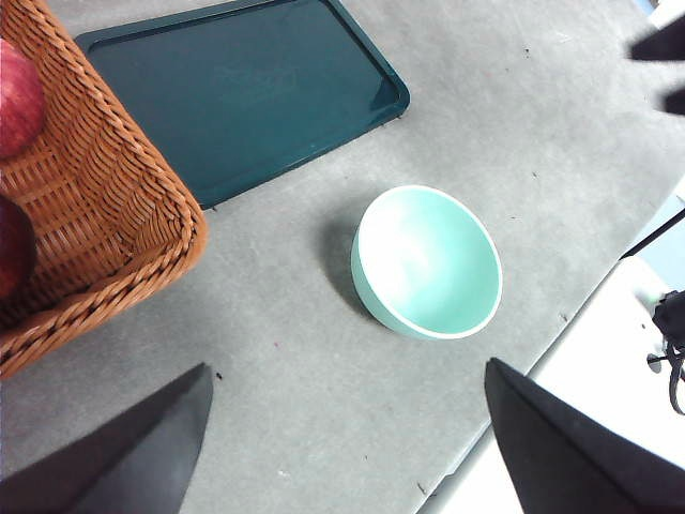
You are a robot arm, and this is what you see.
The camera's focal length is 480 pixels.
What's the fingertip-to-target distance if the target is the bowl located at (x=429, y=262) (inches)? A rough figure will do.
12 in

Give the lateral move that would center the gripper on the dark green tray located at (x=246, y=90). Use inches. A rough figure will do.
3 in to the left

Would you say the plum is less than 5 in from the gripper's fingertips? Reply YES or NO.
NO

What's the camera depth reading for the dark green tray (inches)? A rough figure will do.
16 in

